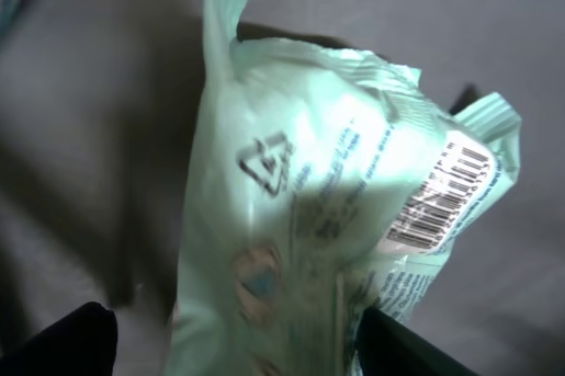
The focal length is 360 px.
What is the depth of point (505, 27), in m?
0.081
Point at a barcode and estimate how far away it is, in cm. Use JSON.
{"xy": [442, 192], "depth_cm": 7.8}
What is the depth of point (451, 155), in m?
0.076
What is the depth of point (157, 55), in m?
0.078
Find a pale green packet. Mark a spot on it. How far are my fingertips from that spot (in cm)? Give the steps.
Where the fingertips would meet: at (231, 324), depth ≈ 9.5 cm
Pale green packet: at (309, 188), depth ≈ 7.4 cm
Ahead = object depth - fingertip depth = 7.4 - 9.5 = -2.1 cm
Right of the fingertips ≈ 1.7 cm
Down from the fingertips ≈ -3.6 cm
Total distance = √(ahead² + right² + down²) = √((-2.1)² + 1.7² + (-3.6)²) = 4.5 cm
